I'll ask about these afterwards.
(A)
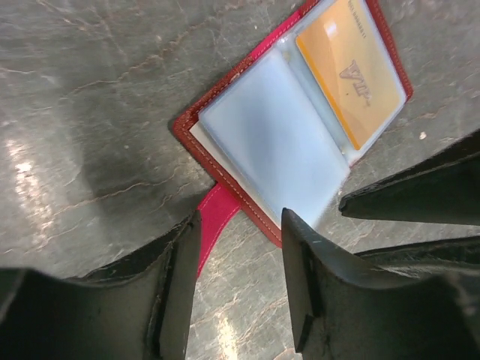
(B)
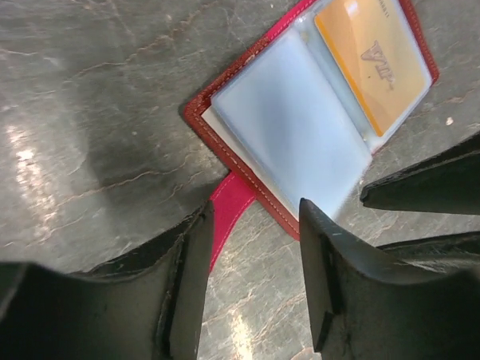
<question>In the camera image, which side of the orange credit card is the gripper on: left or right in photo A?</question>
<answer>Left.</answer>
